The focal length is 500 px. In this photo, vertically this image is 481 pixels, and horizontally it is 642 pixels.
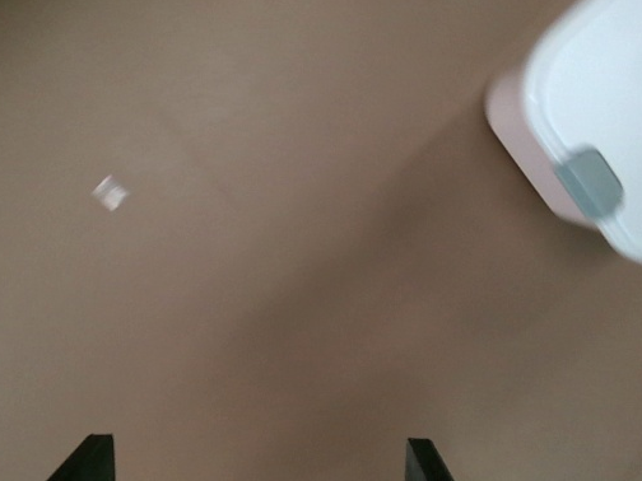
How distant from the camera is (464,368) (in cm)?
57.8

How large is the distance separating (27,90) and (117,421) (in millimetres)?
358

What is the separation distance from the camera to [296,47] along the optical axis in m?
0.507

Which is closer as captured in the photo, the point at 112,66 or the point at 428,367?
the point at 112,66

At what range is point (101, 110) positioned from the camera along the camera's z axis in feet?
1.590

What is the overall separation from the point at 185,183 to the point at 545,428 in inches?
20.15

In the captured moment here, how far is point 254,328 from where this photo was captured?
1.758ft

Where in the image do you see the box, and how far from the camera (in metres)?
(608, 143), 0.419 metres

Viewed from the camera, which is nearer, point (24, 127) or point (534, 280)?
point (24, 127)

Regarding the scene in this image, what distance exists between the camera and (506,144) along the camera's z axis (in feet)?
1.720

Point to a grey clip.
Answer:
(591,181)

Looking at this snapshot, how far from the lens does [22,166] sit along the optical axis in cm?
47.9

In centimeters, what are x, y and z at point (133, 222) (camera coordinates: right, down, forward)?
(-19.5, -1.9, 50.3)

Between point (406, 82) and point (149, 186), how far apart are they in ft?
0.937

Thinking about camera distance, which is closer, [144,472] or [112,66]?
[112,66]

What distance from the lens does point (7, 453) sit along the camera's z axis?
1.680 ft

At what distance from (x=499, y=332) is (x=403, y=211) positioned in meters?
0.185

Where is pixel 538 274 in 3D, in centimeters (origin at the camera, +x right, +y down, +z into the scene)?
(24.4, 3.9, 56.7)

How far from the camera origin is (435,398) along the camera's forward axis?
578mm
